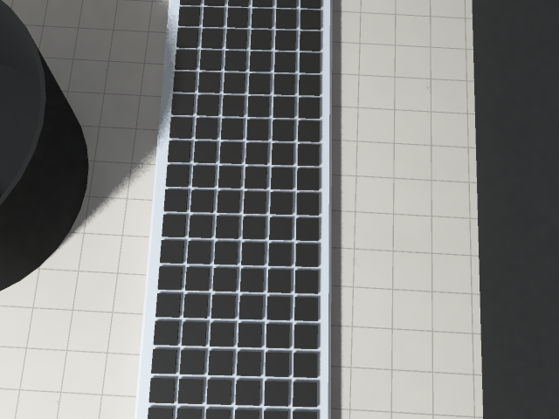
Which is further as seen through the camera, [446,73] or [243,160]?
[446,73]

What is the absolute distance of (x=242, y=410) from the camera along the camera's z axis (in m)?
0.468

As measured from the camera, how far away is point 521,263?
425mm

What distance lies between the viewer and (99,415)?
48.2 centimetres

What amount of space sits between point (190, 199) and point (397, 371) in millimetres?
190

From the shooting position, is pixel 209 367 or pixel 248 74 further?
pixel 248 74

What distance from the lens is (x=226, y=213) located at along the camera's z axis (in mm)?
511

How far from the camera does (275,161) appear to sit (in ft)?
1.706

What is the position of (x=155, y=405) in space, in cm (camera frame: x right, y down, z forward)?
(-8.2, 13.0, 47.1)

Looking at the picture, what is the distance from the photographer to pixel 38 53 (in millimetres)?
435

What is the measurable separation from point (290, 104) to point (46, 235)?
0.653 feet

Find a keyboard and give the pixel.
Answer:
(241, 216)

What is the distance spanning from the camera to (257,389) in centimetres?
47.2

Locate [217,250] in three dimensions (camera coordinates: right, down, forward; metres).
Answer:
(-0.044, 0.029, 0.500)

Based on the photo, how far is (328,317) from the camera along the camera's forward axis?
1.606 feet

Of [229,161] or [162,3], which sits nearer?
[229,161]

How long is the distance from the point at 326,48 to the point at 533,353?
0.278 meters

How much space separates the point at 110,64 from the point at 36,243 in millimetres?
163
